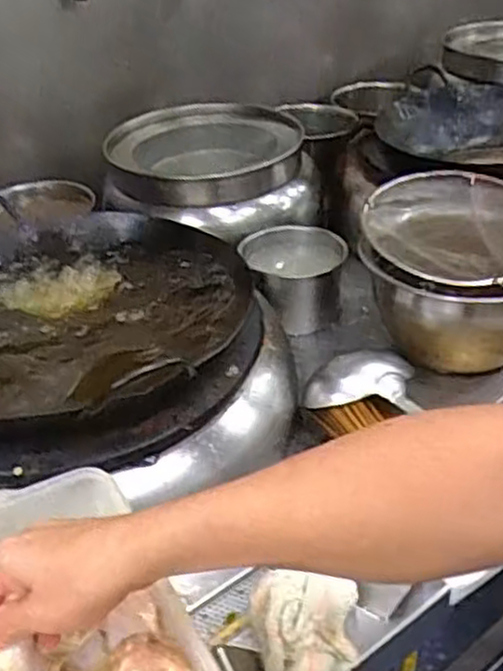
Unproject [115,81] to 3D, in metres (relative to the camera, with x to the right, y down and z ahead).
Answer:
(-0.248, -0.459, 1.342)

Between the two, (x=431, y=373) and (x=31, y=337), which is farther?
(x=431, y=373)

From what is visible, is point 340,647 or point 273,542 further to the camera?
point 340,647

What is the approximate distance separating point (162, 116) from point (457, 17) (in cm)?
117.2

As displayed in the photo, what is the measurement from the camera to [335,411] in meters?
0.809

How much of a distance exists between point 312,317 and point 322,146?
1.397 feet

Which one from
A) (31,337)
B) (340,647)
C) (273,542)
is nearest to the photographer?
(273,542)

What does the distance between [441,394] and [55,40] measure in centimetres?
87.7

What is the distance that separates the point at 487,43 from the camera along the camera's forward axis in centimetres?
168.3

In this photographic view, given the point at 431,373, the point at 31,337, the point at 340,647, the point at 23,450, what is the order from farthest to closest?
the point at 431,373 → the point at 31,337 → the point at 23,450 → the point at 340,647

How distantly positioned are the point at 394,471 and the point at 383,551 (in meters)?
0.046

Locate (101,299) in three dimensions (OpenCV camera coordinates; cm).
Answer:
(-18.1, -4.3, 87.6)

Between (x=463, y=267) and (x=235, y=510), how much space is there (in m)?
0.622

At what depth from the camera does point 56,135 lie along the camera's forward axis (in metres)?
1.417

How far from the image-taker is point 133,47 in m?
1.296

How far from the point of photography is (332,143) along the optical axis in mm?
1307

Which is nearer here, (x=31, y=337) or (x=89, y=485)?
(x=89, y=485)

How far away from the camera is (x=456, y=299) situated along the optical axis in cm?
83.4

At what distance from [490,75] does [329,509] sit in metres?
1.347

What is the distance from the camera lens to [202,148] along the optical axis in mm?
1222

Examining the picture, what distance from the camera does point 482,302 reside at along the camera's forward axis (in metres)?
0.828

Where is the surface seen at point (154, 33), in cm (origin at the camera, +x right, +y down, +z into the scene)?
(-17.2, -53.4, 131.4)

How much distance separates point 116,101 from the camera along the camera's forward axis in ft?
4.534
